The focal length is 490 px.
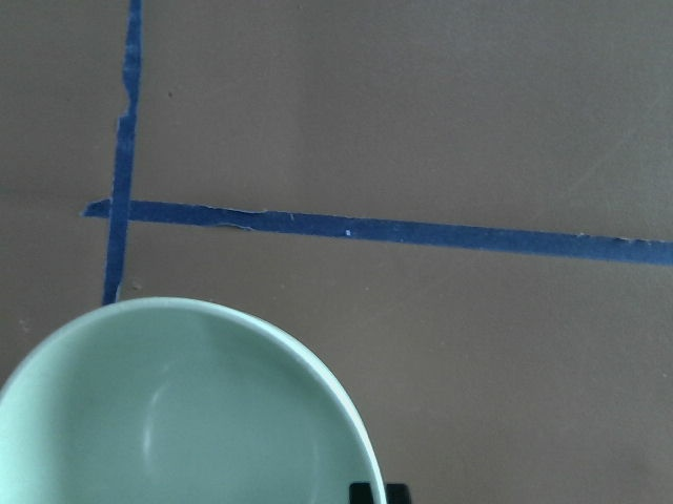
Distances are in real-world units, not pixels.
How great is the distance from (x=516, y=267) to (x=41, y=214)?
0.231 meters

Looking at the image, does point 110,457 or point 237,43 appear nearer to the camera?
point 110,457

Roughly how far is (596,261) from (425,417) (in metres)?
0.100

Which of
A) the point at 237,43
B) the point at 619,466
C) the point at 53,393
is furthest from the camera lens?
the point at 237,43

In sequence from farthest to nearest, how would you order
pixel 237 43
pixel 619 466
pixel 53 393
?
1. pixel 237 43
2. pixel 619 466
3. pixel 53 393

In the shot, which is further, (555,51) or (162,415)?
(555,51)

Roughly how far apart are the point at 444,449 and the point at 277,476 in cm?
7.7

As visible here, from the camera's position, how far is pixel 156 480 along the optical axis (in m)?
0.183

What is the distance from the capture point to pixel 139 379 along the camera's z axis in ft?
0.595

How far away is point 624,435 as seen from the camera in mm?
204

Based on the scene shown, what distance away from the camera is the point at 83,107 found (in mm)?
242

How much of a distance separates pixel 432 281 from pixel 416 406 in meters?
0.056

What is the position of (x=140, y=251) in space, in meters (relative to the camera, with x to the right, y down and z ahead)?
(-0.096, 0.001, 0.236)

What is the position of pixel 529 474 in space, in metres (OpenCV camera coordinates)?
(0.083, 0.097, 0.209)

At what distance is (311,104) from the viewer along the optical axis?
22.6 centimetres

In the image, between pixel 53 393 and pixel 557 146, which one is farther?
pixel 557 146

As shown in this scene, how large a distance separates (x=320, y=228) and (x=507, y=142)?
9.1 centimetres

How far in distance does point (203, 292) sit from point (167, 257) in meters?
0.025

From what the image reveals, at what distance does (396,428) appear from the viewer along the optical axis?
8.57 inches

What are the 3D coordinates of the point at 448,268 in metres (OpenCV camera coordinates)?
(0.049, 0.008, 0.215)

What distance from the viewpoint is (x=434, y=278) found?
0.709ft

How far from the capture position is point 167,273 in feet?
0.768

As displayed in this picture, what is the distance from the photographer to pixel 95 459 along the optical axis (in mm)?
178
